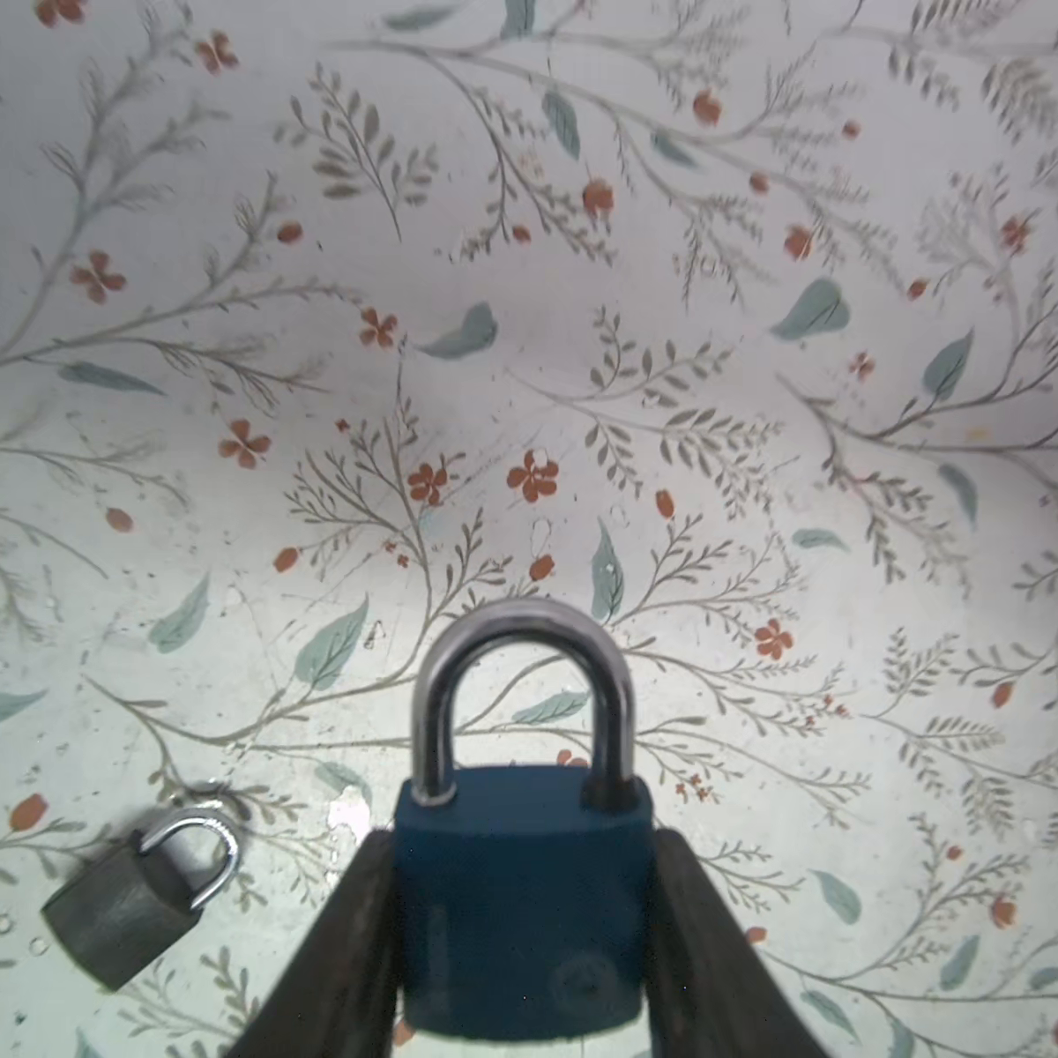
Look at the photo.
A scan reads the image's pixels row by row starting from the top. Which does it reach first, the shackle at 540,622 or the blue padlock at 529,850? the shackle
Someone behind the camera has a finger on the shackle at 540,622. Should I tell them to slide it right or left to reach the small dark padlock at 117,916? left
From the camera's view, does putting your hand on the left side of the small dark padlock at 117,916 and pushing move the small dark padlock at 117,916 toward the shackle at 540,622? yes
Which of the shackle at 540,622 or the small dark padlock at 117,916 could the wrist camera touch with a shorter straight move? the shackle
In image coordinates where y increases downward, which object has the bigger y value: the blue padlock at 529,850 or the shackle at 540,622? the blue padlock
